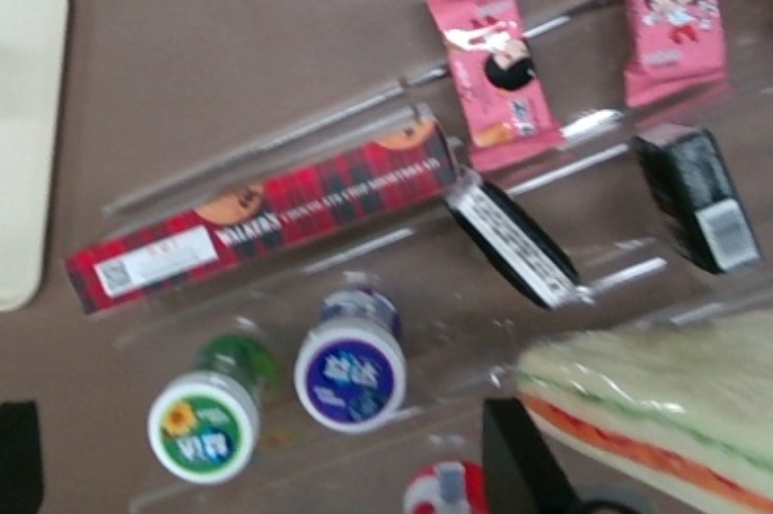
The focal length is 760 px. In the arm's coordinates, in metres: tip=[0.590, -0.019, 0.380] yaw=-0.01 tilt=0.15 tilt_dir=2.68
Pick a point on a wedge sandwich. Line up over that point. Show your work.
Wedge sandwich: pixel (719, 413)
Where the gripper would land: (368, 210)
Offset right in the image ≈ 0.150 m
Offset up in the image ≈ -0.067 m
Image right, in the arm's axes = (cos(yaw), sin(yaw)) = (cos(-0.01), sin(-0.01)) = (1.000, -0.010)
Image up, in the arm's axes = (-sin(yaw), cos(yaw)) = (0.010, 1.000)
Move = offset right * image right + offset up * image up = 0.150 * (1.000, -0.010) + (-0.067) * (0.010, 1.000) = (0.149, -0.069) m
Goal = tip + move = (0.590, -0.019) + (0.149, -0.069) = (0.739, -0.088) m
Distance to move = sqrt(0.149^2 + (-0.069)^2) = 0.164 m
Lined up already (within 0.02 m)? 0.164 >= 0.02, so no
